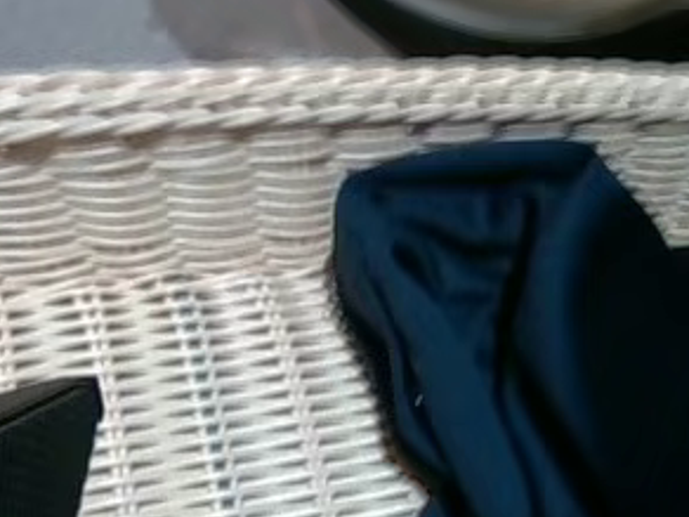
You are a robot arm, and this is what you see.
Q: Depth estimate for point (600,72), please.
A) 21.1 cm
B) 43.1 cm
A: A) 21.1 cm
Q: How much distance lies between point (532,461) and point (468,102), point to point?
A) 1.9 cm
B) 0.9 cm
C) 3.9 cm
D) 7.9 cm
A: D) 7.9 cm
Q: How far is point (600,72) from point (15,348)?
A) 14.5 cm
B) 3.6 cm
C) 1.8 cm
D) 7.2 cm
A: A) 14.5 cm
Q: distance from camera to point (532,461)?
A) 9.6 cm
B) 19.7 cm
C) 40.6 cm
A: B) 19.7 cm
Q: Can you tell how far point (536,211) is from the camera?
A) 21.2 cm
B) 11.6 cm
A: A) 21.2 cm
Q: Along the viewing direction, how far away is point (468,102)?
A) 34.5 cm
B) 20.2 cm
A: B) 20.2 cm
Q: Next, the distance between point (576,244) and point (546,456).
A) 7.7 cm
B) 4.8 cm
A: B) 4.8 cm
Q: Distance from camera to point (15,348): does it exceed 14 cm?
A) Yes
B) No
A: A) Yes
